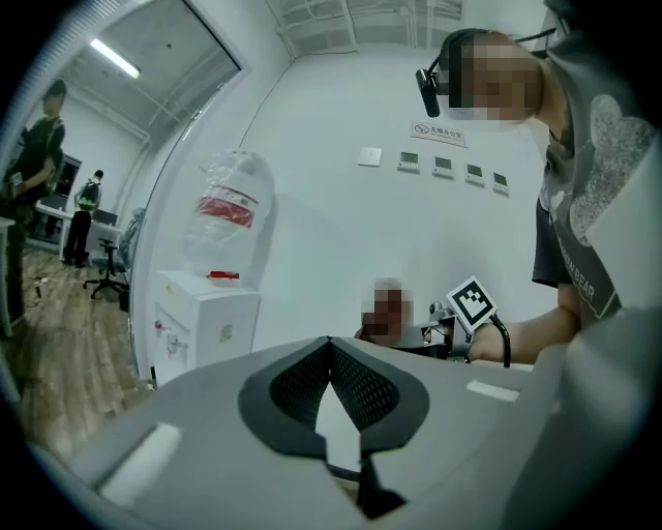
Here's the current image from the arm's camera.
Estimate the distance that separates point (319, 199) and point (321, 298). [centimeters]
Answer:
37.2 centimeters.
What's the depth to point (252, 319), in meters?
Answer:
0.551 meters.
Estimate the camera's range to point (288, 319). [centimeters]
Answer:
54.9 centimeters.
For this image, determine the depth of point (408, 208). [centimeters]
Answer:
48.8 centimeters.
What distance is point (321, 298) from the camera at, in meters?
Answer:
0.529 meters.
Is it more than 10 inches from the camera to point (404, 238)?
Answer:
Yep.
